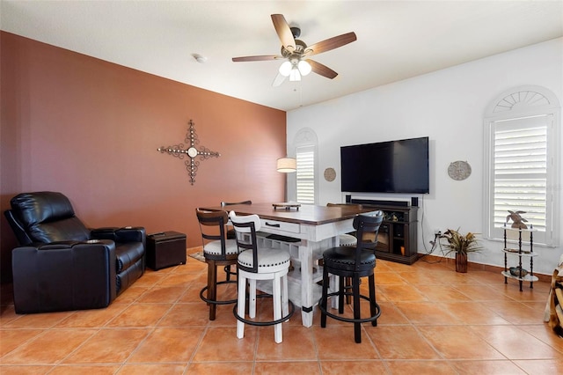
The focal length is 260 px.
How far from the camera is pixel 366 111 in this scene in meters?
4.77

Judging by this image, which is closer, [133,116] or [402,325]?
[402,325]

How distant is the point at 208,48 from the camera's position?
3260mm

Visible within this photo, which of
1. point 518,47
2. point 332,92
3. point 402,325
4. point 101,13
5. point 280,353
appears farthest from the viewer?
point 332,92

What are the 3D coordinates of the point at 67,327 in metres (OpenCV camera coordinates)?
(-1.81, 1.19, 2.18)

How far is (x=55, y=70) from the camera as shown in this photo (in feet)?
10.6

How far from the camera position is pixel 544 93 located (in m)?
3.10

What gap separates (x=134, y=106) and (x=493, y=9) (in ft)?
15.0

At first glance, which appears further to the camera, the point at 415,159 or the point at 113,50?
the point at 415,159

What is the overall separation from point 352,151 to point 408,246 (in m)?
1.93

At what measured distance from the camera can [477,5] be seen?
8.20 feet

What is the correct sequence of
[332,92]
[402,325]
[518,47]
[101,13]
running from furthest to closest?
[332,92] → [518,47] → [101,13] → [402,325]

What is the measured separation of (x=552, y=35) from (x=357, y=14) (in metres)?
2.41

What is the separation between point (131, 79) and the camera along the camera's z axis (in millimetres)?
3877

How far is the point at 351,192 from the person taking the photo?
193 inches

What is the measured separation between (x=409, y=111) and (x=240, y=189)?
339 cm

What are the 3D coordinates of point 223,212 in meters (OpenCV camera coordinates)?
(-0.50, 0.21, 2.20)

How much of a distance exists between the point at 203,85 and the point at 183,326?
3.81 meters

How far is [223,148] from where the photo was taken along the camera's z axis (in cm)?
501

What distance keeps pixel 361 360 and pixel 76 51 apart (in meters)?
4.66

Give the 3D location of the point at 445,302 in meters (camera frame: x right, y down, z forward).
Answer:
(1.65, 1.16, 2.60)

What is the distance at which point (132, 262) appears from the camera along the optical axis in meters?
2.96
